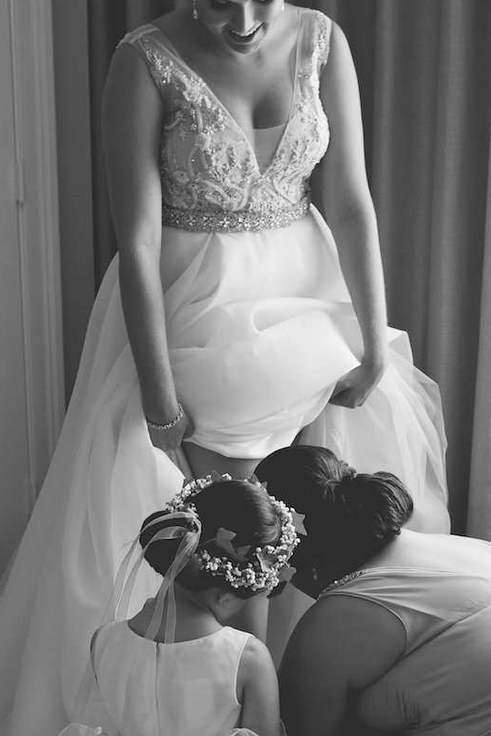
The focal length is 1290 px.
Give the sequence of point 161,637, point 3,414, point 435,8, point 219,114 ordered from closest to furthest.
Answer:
point 161,637 → point 219,114 → point 435,8 → point 3,414

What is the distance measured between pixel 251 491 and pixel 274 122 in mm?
809

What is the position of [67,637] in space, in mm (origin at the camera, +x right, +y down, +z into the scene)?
(-328, 496, 2347)

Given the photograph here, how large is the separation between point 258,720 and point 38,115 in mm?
1896

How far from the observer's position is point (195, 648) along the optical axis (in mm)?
1826

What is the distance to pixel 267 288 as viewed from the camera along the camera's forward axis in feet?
7.82

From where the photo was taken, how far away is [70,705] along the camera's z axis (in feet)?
7.67

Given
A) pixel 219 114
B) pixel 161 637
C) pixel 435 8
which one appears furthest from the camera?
pixel 435 8

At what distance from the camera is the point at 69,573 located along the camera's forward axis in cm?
235

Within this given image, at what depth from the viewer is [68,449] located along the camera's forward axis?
251 cm

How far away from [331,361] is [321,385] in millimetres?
49

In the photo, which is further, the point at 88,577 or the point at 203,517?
the point at 88,577

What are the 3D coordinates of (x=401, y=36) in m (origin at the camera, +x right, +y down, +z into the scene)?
(0.33, -0.70, 2.76)

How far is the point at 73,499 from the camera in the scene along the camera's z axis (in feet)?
7.89

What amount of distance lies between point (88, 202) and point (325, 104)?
1.17 m

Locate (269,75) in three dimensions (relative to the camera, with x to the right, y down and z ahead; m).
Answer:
(0.04, -0.52, 2.33)

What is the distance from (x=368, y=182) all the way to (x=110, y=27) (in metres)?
0.91

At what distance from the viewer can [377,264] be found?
2.46m

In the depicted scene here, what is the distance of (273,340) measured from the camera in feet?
7.54

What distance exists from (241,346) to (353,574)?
1.79ft

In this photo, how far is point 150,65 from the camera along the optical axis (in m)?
2.26

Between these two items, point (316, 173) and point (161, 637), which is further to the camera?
point (316, 173)

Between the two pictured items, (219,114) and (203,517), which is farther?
(219,114)
